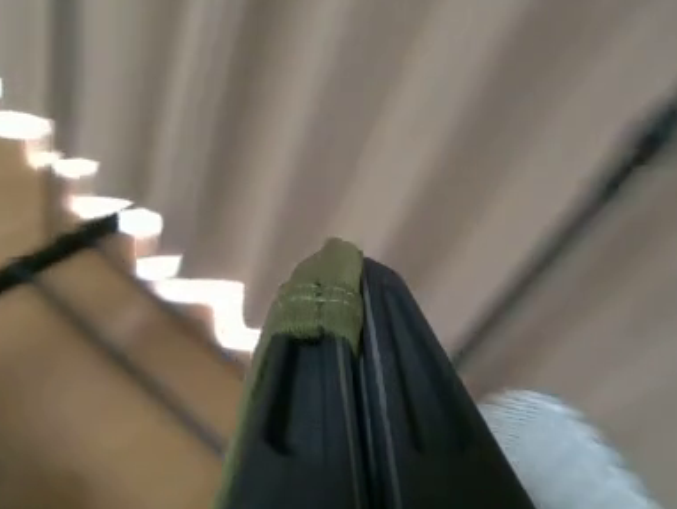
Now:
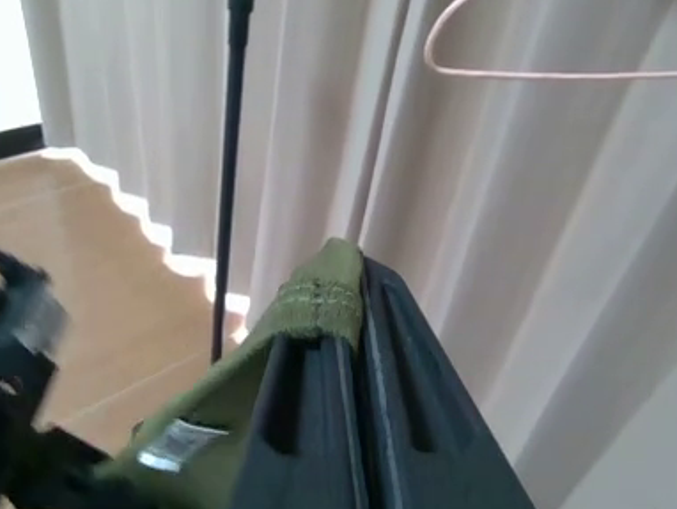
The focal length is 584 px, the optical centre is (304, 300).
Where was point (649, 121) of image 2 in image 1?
out of view
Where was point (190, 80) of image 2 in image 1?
out of view
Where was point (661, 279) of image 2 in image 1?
[484, 124]
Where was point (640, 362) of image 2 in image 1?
[461, 206]
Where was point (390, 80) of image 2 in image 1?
out of view
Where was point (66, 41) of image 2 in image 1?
out of view
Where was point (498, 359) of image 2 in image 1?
[340, 208]
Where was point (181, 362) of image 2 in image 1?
[12, 222]
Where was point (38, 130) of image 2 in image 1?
out of view
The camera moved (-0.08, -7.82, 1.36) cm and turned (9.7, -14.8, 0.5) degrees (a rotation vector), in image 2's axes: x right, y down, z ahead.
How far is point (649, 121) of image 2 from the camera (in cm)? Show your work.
In image 1: out of view, so can't triangulate
Depth by eye: about 58.0 cm
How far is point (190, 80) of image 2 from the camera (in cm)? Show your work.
In image 1: out of view, so can't triangulate
Depth by eye: about 104.2 cm
